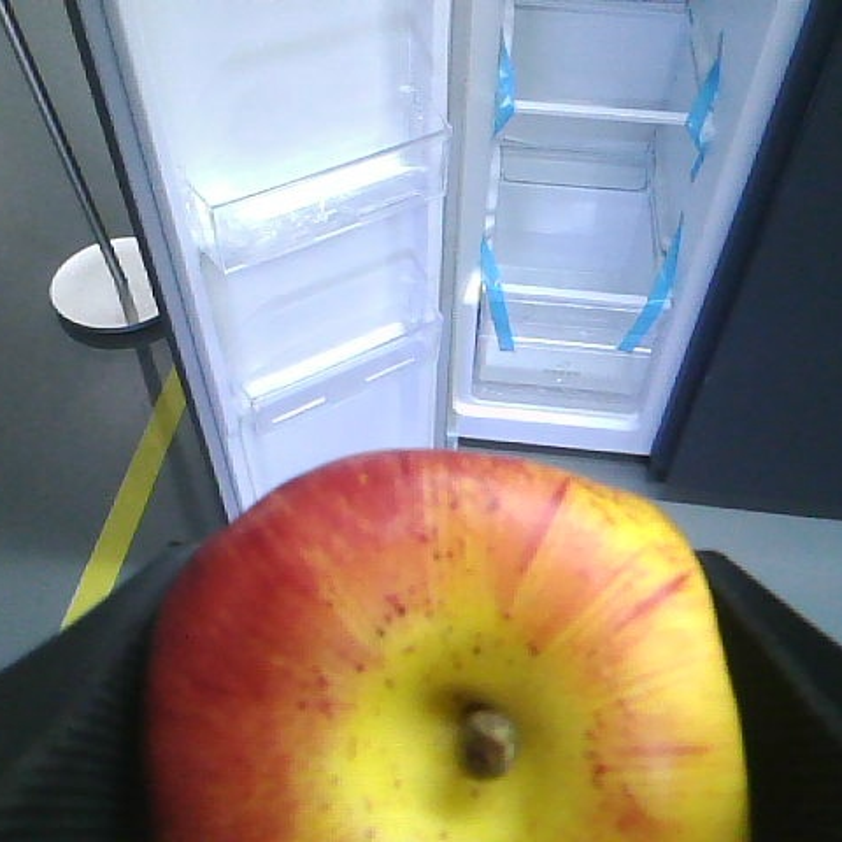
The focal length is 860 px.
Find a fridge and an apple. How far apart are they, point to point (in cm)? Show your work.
Fridge: pixel (435, 223), depth ≈ 105.7 cm
Apple: pixel (435, 644), depth ≈ 8.9 cm
Offset across the image ≈ 23.5 cm
Depth offset = 105.7 - 8.9 = 96.8 cm
Total distance = √(offset across the image² + depth offset²) = √(23.5² + 96.8²) = 99.6 cm
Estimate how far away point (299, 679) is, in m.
0.09
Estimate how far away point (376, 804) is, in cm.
8.5
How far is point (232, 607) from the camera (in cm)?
9.0
